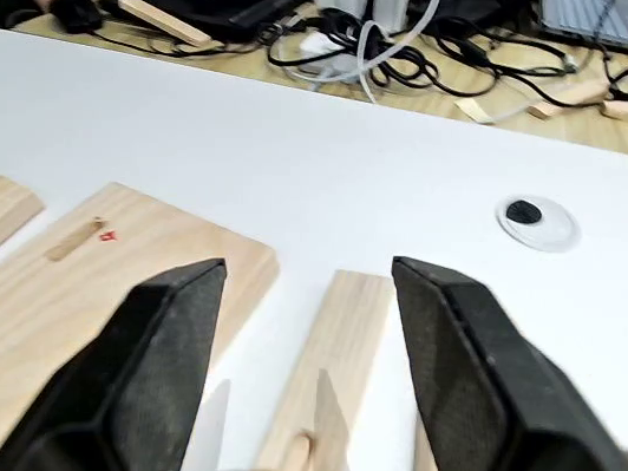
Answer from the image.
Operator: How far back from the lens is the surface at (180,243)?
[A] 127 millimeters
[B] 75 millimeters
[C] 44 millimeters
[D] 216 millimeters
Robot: [D]
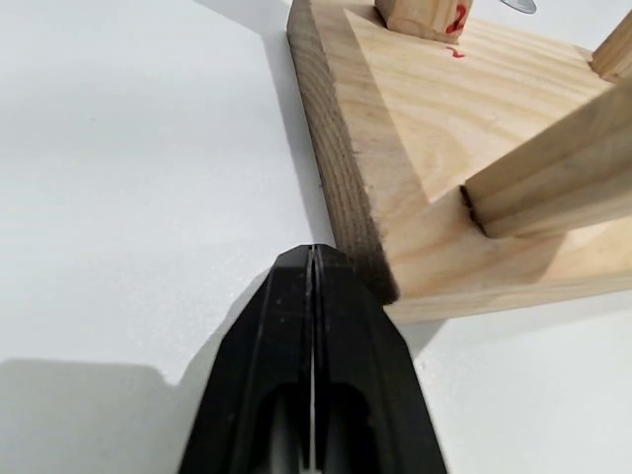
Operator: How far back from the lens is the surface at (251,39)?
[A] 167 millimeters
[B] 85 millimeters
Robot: [A]
